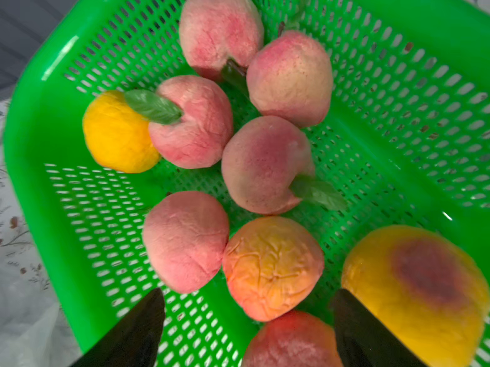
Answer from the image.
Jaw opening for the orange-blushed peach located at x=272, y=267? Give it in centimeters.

6.1

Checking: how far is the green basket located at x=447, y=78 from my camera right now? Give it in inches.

4.6

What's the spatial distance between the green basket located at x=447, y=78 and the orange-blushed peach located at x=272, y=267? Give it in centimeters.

14.1

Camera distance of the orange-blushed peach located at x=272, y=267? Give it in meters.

0.126

